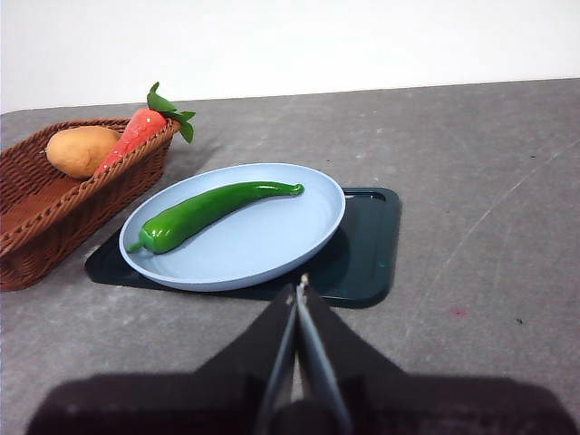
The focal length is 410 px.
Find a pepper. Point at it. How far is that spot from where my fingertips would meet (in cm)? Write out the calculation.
Where the fingertips would meet: pixel (300, 314), depth ≈ 12.3 cm
Pepper: pixel (184, 219), depth ≈ 36.2 cm
Ahead = object depth - fingertip depth = 36.2 - 12.3 = 23.9 cm
Right of the fingertips ≈ -10.1 cm
Down from the fingertips ≈ -2.6 cm
Distance = √(ahead² + right² + down²) = √(23.9² + (-10.1)² + (-2.6)²) = 26.1 cm
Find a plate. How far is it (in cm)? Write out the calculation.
Location: (263, 240)
Opposite edges: (121, 253), (344, 202)
Apparent size = √((344 - 121)² + (253 - 202)²) = 229 px
Actual size ≈ 18.8 cm
Distance = focal length × actual size / apparent size = 410 × 18.8 / 229 = 33.7 cm
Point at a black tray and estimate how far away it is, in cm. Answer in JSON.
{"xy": [351, 272], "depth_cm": 31.5}
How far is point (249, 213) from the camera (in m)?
0.403
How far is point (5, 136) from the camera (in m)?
0.739
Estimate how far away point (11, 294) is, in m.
0.351
